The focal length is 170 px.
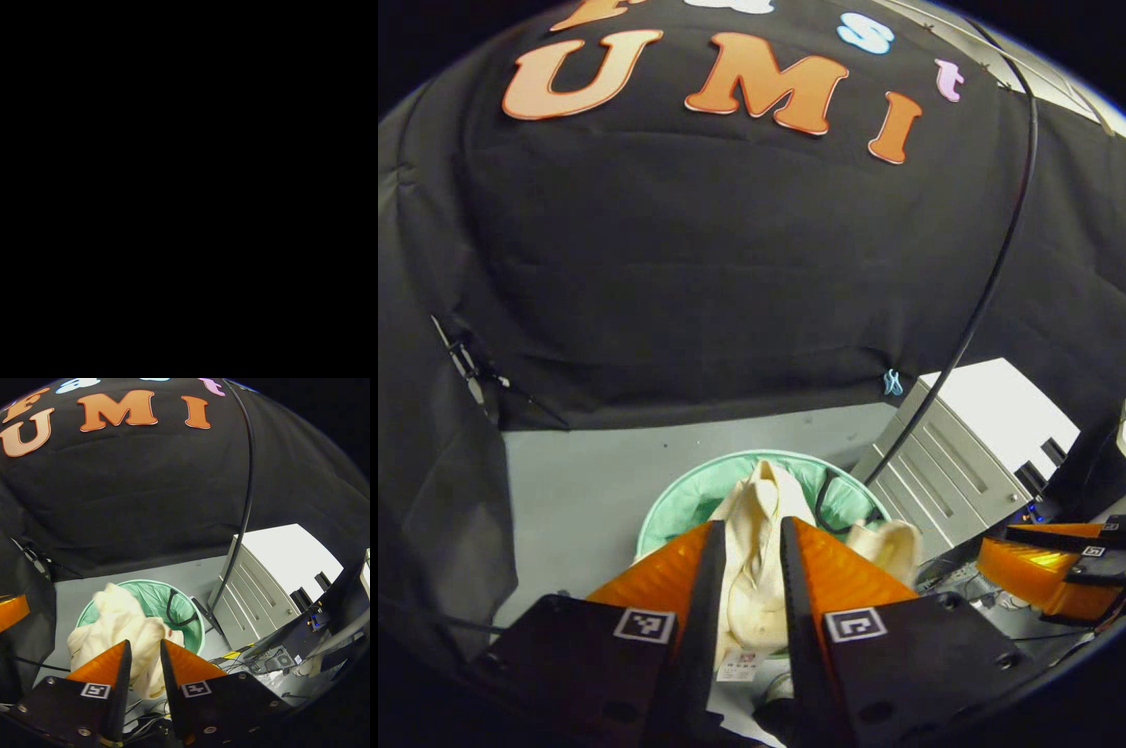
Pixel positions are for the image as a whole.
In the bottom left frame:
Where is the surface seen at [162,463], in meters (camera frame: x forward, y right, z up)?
(0.644, -0.069, 0.533)

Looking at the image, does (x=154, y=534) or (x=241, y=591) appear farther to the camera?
(x=154, y=534)

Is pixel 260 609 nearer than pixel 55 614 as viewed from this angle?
Yes

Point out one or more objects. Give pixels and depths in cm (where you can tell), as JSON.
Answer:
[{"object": "laundry hamper", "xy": [166, 596]}, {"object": "clothes", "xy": [121, 630]}, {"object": "grey floor", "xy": [192, 576], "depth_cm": 104.3}, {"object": "thin black curved pole", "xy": [246, 506], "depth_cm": 47.4}]

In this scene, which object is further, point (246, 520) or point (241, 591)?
point (241, 591)

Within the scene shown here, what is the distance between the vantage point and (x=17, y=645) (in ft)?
1.32

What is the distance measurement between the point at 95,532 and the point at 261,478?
1.13 m

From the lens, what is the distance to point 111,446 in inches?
19.62

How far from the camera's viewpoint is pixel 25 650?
441 millimetres

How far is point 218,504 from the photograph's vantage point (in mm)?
908

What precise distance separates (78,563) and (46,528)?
339 millimetres

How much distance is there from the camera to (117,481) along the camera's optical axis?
2.061ft

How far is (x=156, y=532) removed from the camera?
0.90 metres

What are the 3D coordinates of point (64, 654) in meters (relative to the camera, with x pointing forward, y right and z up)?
(0.643, -0.677, -0.642)

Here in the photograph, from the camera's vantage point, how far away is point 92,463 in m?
0.52

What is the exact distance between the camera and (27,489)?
44.1 centimetres

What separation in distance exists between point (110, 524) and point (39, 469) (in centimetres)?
52.8

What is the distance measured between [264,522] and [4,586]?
178.3cm
